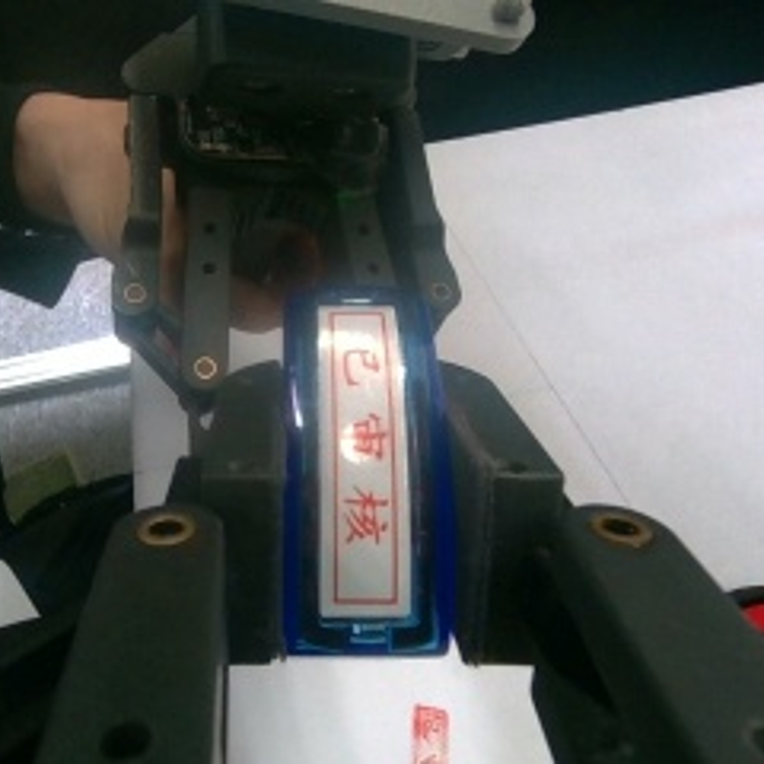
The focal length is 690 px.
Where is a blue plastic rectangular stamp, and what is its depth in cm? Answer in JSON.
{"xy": [367, 485], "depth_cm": 8.1}
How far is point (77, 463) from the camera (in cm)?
119.1
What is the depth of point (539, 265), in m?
0.39
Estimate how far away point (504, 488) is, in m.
0.07
